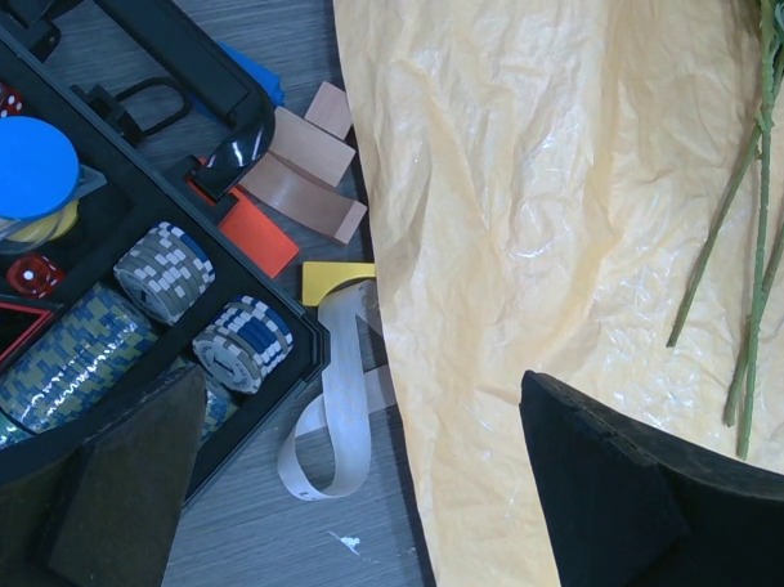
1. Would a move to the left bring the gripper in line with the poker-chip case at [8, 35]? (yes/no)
yes
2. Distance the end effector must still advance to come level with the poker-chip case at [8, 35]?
Around 18.4 centimetres to go.
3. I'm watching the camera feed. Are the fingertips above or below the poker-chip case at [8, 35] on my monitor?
In the shot, the fingertips are below the poker-chip case at [8, 35].
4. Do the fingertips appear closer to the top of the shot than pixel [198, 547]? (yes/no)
Yes.
